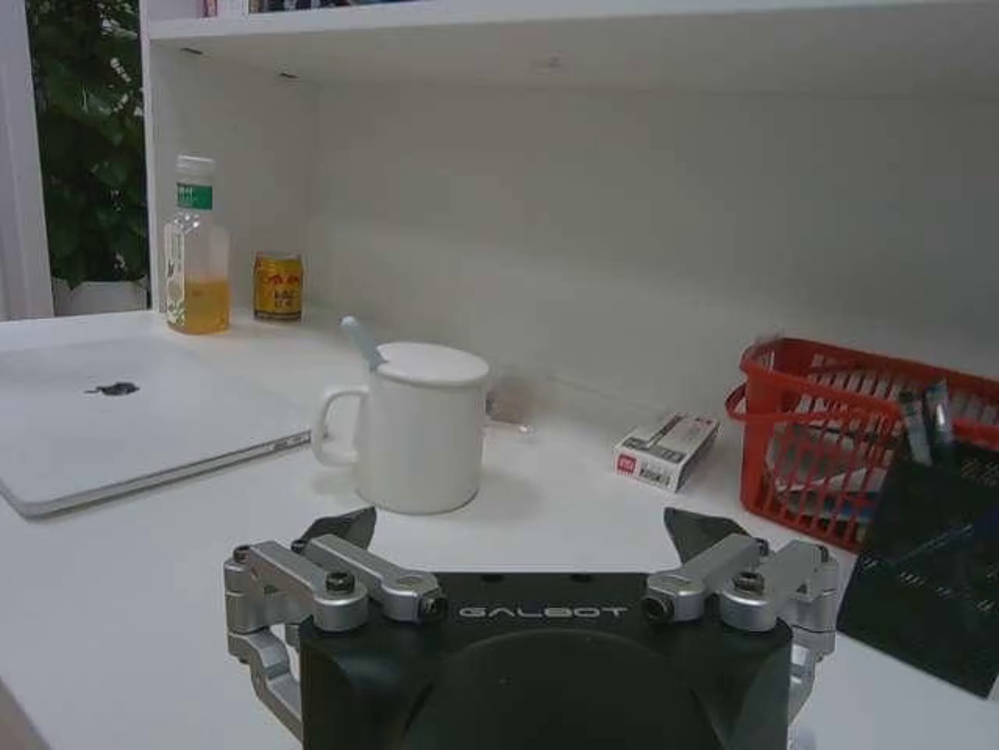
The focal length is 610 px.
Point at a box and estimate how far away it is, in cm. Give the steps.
Position in the image: (657, 453)
Edges: (629, 434), (700, 457)
Span in the image = sqrt((700 - 629)^2 + (457 - 434)^2) = 75 px
Real span: about 6.2 cm
Distance = focal length * real span / span in the image = 610 * 6.2 / 75 = 50.4 cm
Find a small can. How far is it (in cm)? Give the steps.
Position in the image: (275, 272)
Edges: (278, 255), (278, 319)
Span in the image = 319 - 255 = 64 px
Real span: about 8.5 cm
Distance = focal length * real span / span in the image = 610 * 8.5 / 64 = 81.0 cm
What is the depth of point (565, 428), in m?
0.596
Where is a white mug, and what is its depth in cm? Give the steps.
Position in the image: (414, 460)
Edges: (313, 420), (482, 433)
Span in the image = sqrt((482 - 313)^2 + (433 - 420)^2) = 169 px
Real span: about 11.1 cm
Distance = focal length * real span / span in the image = 610 * 11.1 / 169 = 40.1 cm
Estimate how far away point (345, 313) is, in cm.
92.1
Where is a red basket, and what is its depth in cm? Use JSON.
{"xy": [820, 417], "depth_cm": 40.7}
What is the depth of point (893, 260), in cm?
52.0
